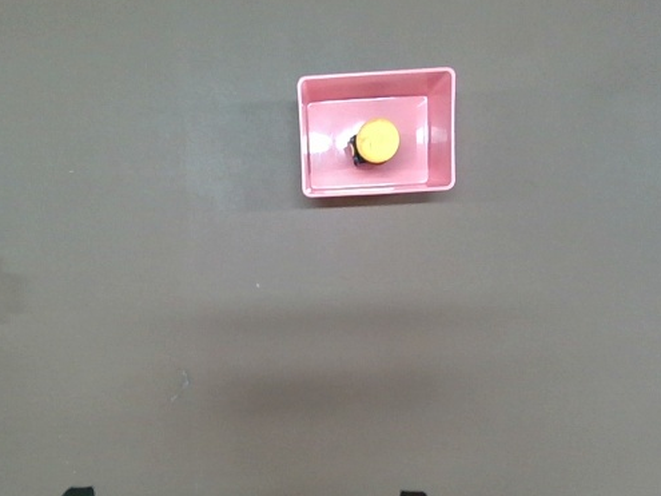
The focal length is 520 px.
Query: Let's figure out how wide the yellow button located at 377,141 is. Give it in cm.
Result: 3.9
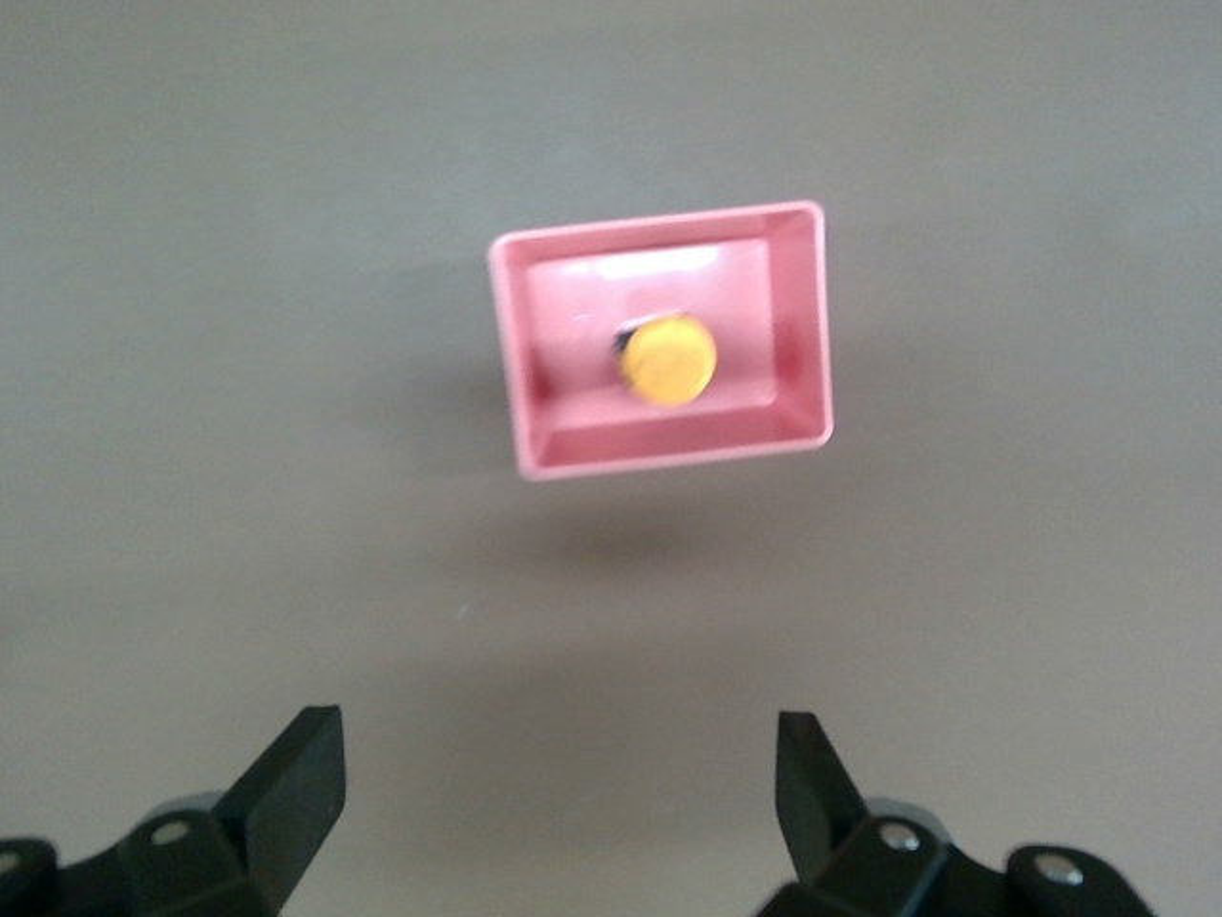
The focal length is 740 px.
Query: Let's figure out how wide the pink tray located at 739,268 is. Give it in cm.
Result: 14.6
